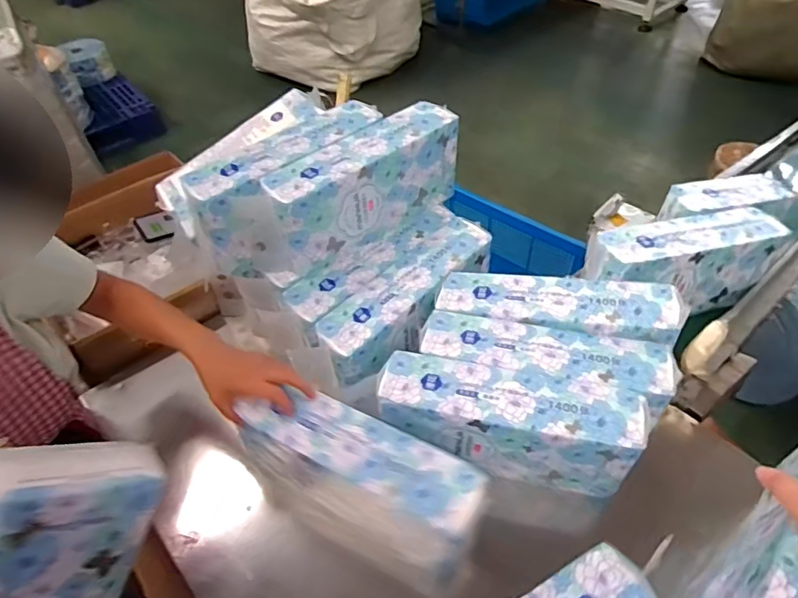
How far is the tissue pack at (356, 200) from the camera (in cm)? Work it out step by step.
Endpoints: (254, 251), (457, 152)
True size ≈ 38.6 cm
Size in the image = √((457 - 254)² + (251 - 152)²) = 226 px
Focal length ≈ 520 px
Distance = focal length × true size / size in the image = 520 × 38.6 / 226 = 88.8 cm
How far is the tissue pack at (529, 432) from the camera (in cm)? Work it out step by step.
Endpoints: (376, 395), (644, 450)
True size ≈ 39.1 cm
Size in the image = √((644 - 376)² + (450 - 395)²) = 274 px
Distance = focal length × true size / size in the image = 520 × 39.1 / 274 = 74.2 cm
